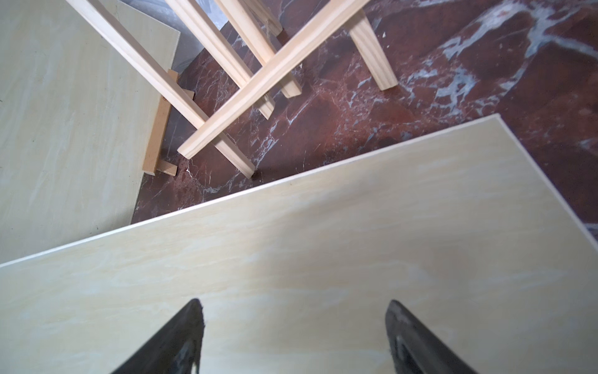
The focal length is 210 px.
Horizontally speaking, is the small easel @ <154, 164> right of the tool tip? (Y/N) N
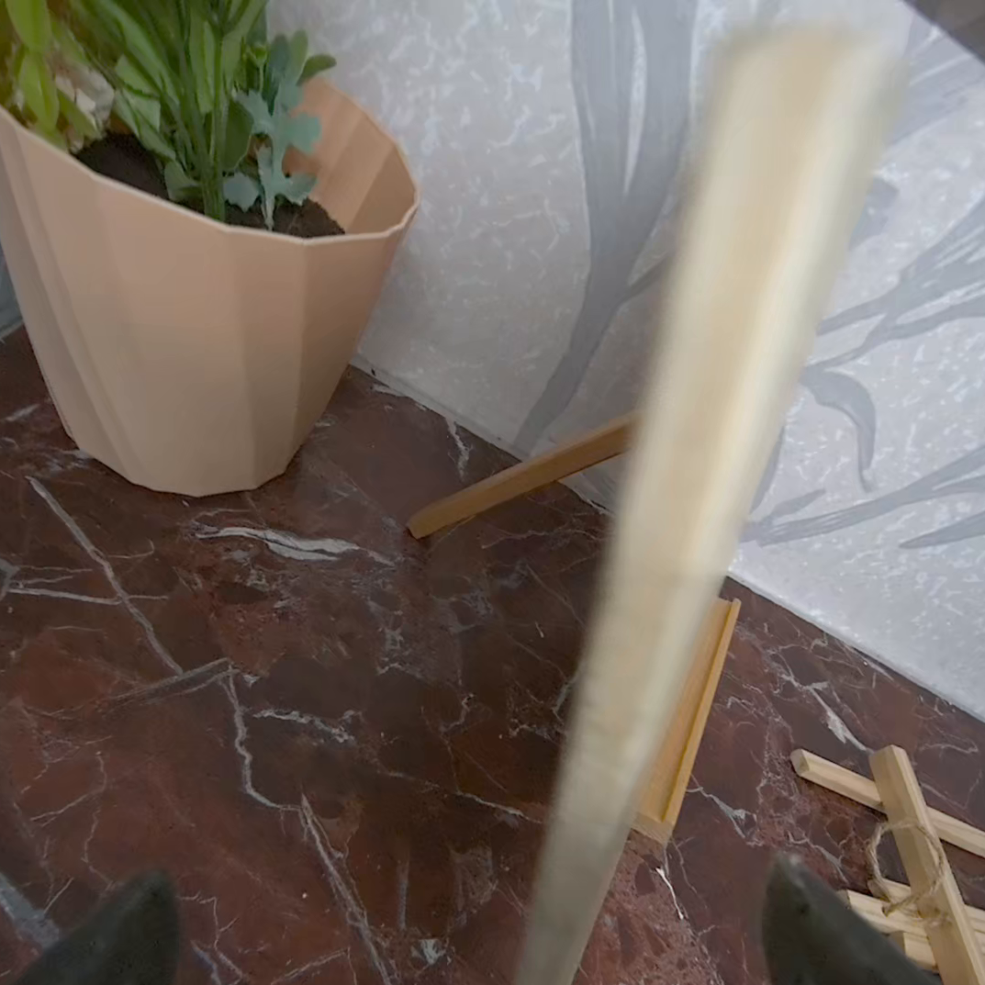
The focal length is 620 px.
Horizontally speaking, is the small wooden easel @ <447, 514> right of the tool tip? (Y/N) N
